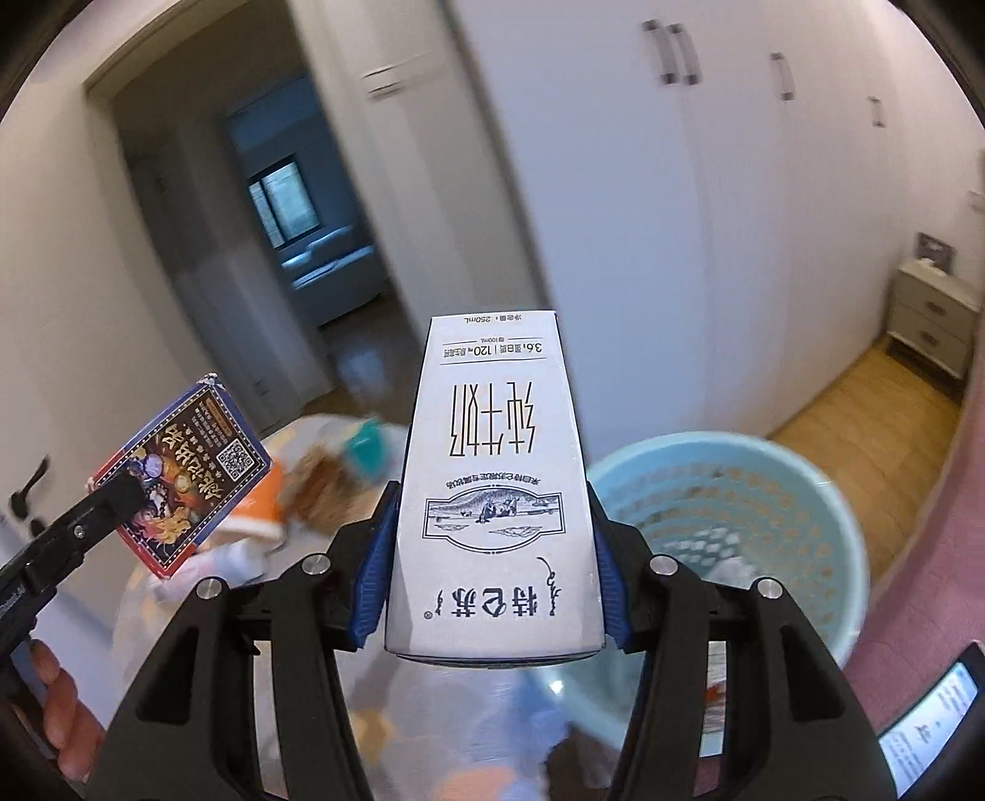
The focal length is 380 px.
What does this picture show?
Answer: A gripper with black arms and blue pads holds a white milk carton upside down inside a home.
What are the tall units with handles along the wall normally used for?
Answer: They are normally used for storing clothes and other household items.
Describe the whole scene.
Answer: A gripper holds a white carton with Chinese writing in a room with white wardrobes and a wooden floor. A second black tool on the left holds a colourful card-like package with a QR code, above a table with a patterned cover and assorted items. A light blue perforated basket stands on the right near a lit phone screen and pink fabric, and a doorway at the back leads to a dim room with a window.
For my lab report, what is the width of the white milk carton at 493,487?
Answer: Approximately 5.2 centimetres.
